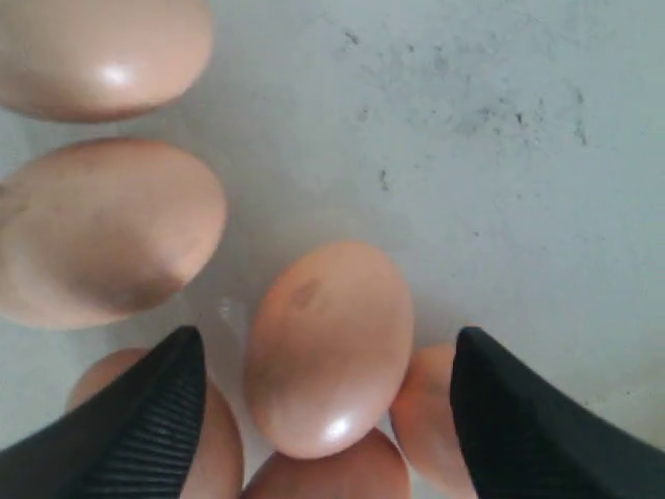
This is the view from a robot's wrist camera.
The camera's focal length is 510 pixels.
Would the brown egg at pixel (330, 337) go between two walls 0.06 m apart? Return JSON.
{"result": true}
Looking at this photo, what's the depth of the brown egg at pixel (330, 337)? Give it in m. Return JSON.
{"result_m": 0.120}
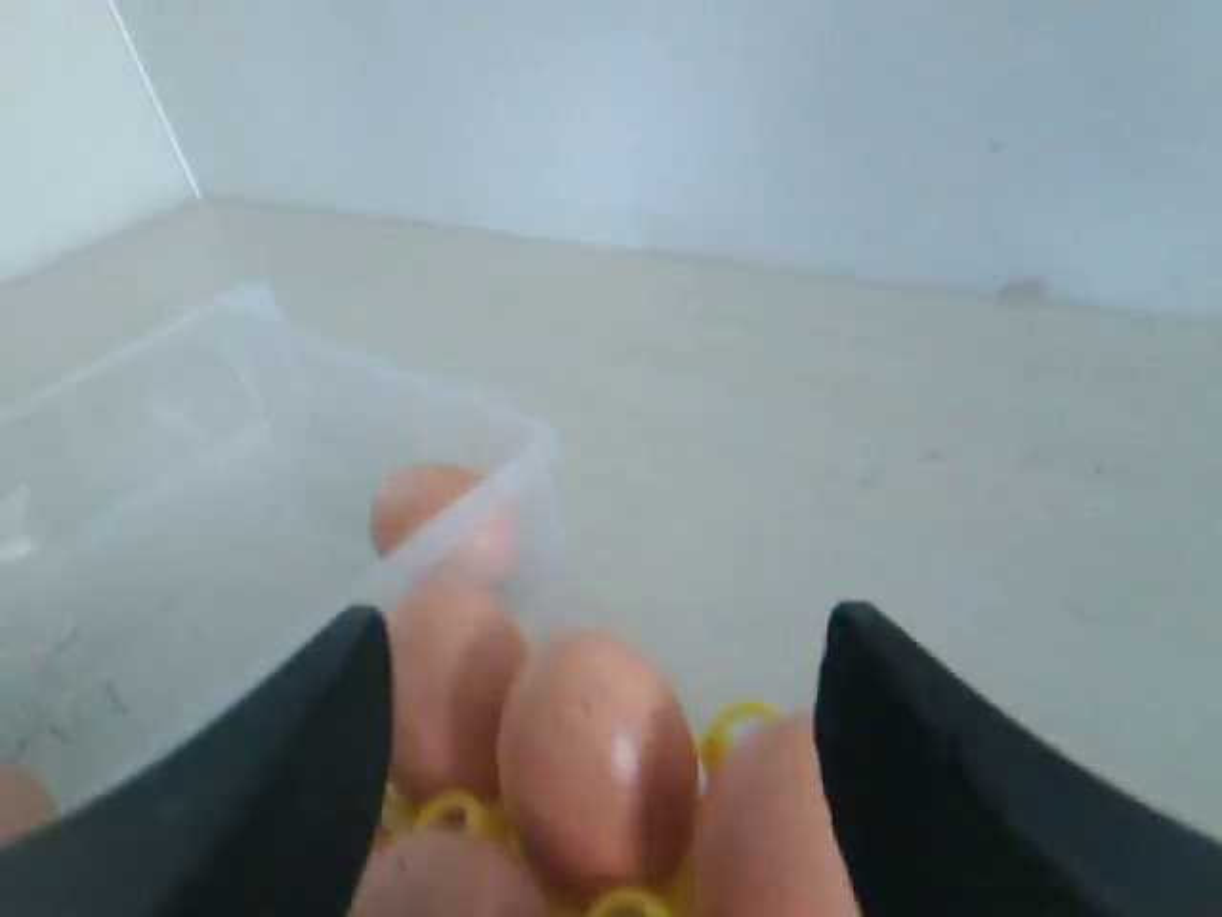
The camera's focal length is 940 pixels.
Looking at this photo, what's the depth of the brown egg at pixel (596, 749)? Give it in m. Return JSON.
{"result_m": 0.191}
